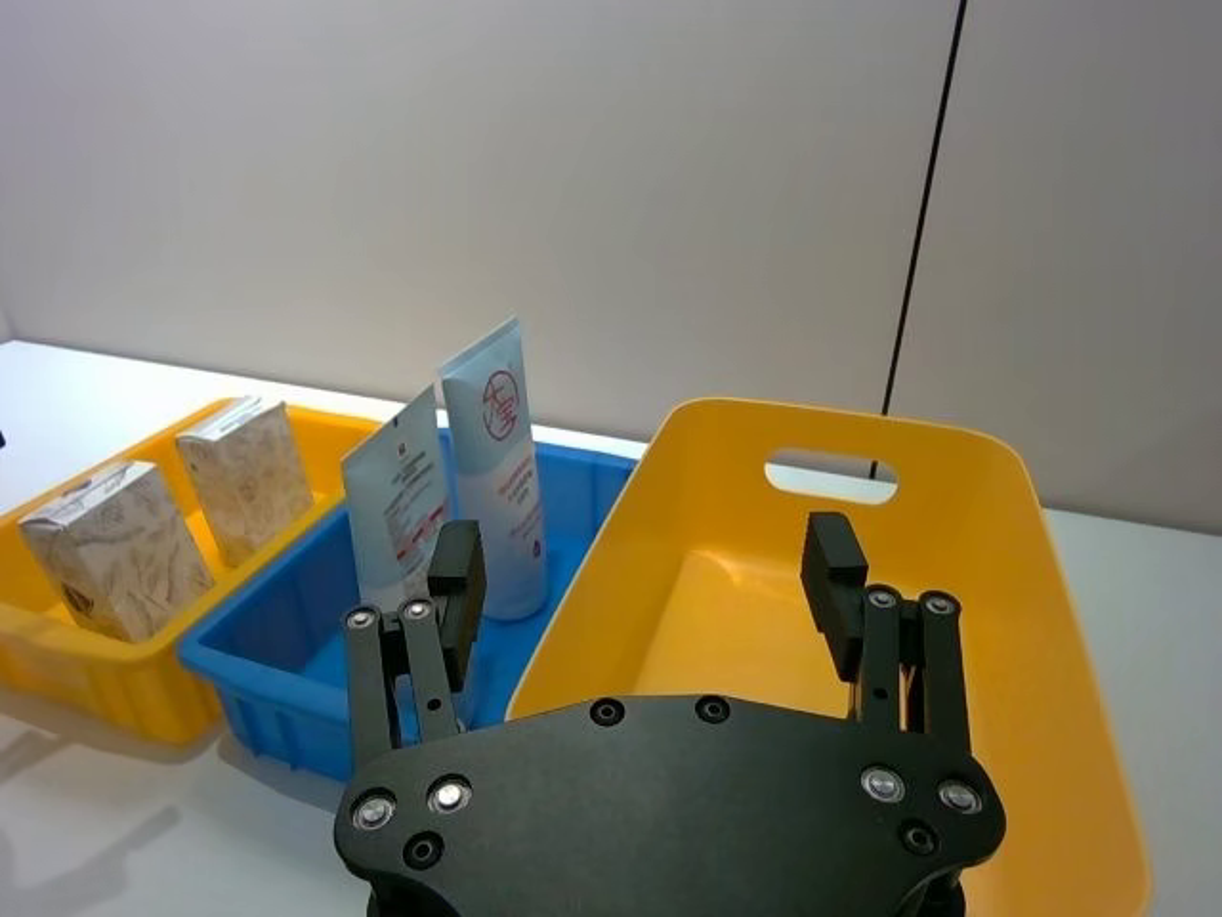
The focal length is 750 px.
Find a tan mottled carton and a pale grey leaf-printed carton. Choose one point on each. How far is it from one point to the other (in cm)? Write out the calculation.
Tan mottled carton: pixel (245, 476), depth ≈ 46.5 cm
Pale grey leaf-printed carton: pixel (121, 551), depth ≈ 37.6 cm
Difference across the image ≈ 4.0 cm
Depth difference = 46.5 - 37.6 = 8.9 cm
Total distance = sqrt(difference across the image^2 + depth difference^2) = sqrt(4.0^2 + 8.9^2) = 9.8 cm
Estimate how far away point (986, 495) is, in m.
0.405
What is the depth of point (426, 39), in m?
0.539
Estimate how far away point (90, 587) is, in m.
0.369
